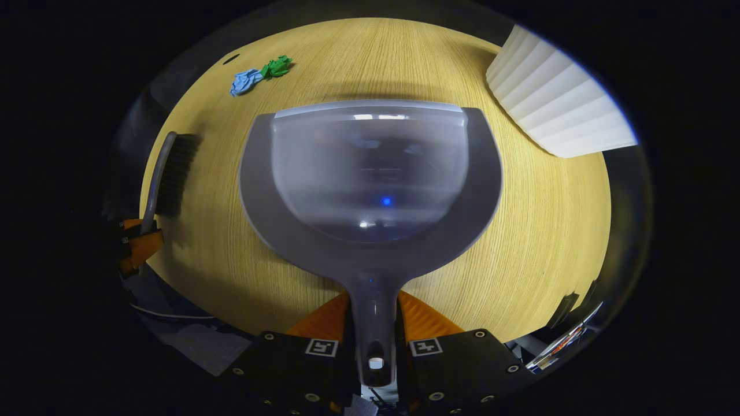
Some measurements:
Tell me the distance from the viewpoint to the dustpan at <370, 173>. Measure in mm. A rough figure will do. Number only.
160
Depth reading at the surface at <241, 251>? Measure in mm. A rough figure will do. Number only.
165
What's the range from the camera to the surface at <350, 135>? Measure in mm. A rough figure will do. Number only.
156
For the log: distance between the dustpan at <370, 173> and the surface at <489, 328>? Measure in mm. A rough figure will do. Number only.
247
What is the distance between the camera and the surface at <313, 111>? Measure in mm. A rough figure will do. Number only.
146
